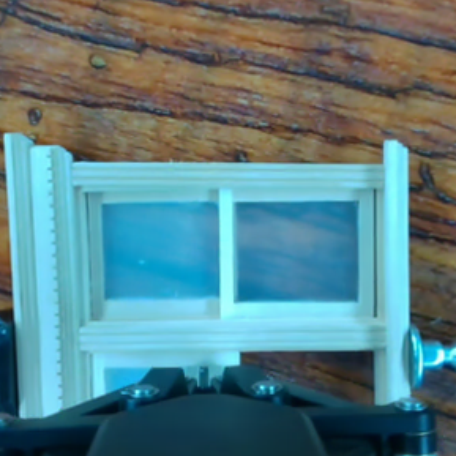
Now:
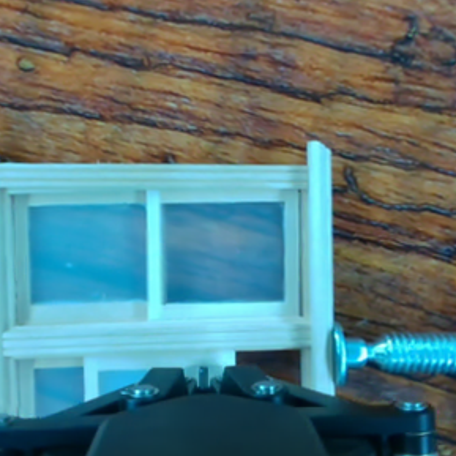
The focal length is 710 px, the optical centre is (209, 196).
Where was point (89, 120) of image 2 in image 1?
[160, 117]
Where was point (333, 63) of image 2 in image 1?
[410, 57]
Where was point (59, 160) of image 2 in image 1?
[131, 157]
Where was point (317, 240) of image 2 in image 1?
[393, 240]
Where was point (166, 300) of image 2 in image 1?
[238, 298]
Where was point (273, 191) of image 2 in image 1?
[347, 190]
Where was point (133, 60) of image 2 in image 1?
[204, 56]
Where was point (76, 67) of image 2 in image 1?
[147, 63]
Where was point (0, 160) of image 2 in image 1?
[75, 158]
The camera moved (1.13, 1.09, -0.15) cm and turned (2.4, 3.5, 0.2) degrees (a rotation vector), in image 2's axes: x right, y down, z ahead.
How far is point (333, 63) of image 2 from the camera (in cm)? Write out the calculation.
Same point in image 1: (410, 57)
Lens distortion: small
Corrected for the turn = (410, 57) rotated by (-2.4, -3.5, -0.2) degrees = (362, 89)
Parallax in x = 362 - 333 = 29 px
Pixels from centre = 362 - 209 = 153 px
Depth = (focal length · move right - pixels from centre · move ahead) / parallax = (710 · 1.13 - 153 · (-0.15)) / 29 = (802.3 - (-22.95)) / 29 = 825.25 / 29 = 28.5 cm
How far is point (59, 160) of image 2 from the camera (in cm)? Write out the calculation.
Same point in image 1: (131, 157)
Lens distortion: small
Corrected for the turn = (131, 157) rotated by (-2.4, -3.5, -0.2) degrees = (87, 187)
Parallax in x = 87 - 59 = 28 px
Pixels from centre = 87 - 209 = -122 px
Depth = (focal length · move right - pixels from centre · move ahead) / parallax = (710 · 1.13 - (-122) · (-0.15)) / 28 = (802.3 - 18.3) / 28 = 784 / 28 = 28.0 cm
